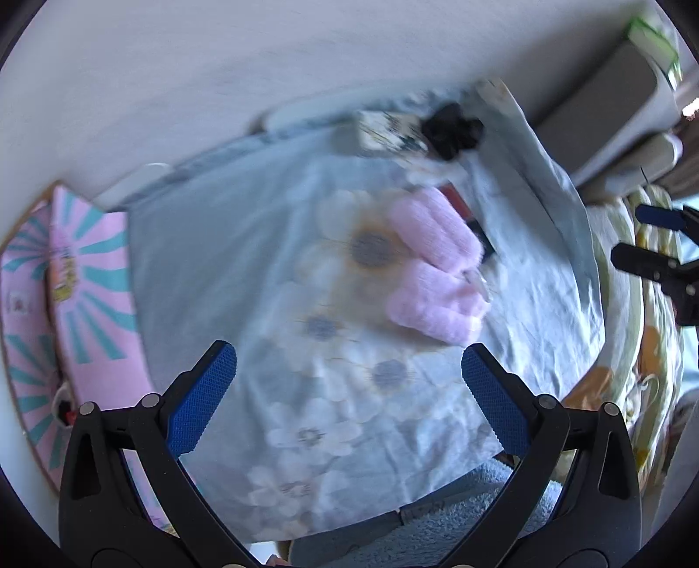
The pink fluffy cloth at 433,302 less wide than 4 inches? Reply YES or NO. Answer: YES
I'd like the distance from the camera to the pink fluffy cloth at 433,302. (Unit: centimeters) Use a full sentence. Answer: The depth of the pink fluffy cloth at 433,302 is 20.4 centimeters.
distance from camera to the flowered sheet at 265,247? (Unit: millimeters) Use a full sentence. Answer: Measured from the camera, the flowered sheet at 265,247 is 239 millimeters away.
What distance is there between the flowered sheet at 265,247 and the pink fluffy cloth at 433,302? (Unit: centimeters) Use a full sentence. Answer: The straight-line distance between the flowered sheet at 265,247 and the pink fluffy cloth at 433,302 is 15.5 centimeters.
